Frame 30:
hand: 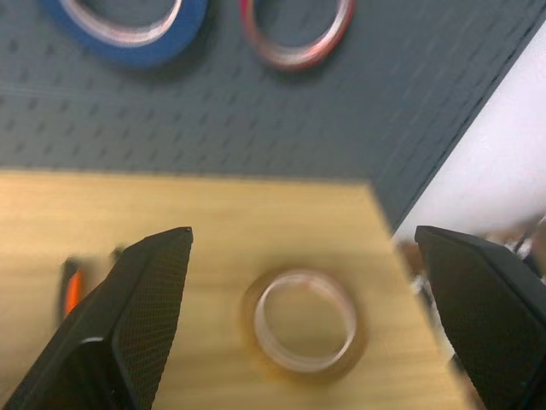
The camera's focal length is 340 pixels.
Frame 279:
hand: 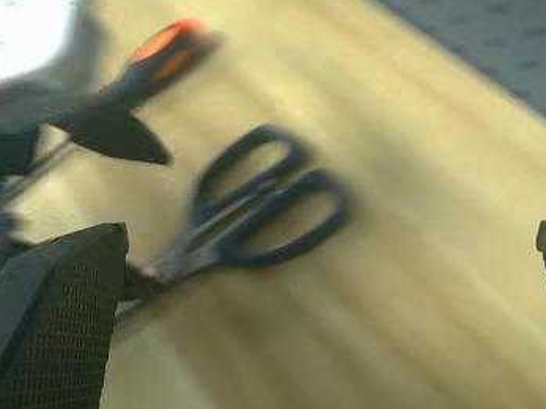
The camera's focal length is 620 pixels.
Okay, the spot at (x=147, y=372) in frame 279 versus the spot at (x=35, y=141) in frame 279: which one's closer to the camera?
The nearer one is the spot at (x=35, y=141) in frame 279.

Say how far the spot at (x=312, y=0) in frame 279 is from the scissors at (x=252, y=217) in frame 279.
Straight line: 17.5 cm.

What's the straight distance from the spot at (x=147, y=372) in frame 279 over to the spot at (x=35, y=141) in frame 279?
Roughly 13.6 cm in a straight line.

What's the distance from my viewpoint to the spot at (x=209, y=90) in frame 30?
The camera is 29.4 cm from the spot at (x=209, y=90) in frame 30.

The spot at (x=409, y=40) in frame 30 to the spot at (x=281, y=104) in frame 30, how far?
About 12.4 cm apart.

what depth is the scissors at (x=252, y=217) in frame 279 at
Roughly 34.4 cm from the viewpoint.

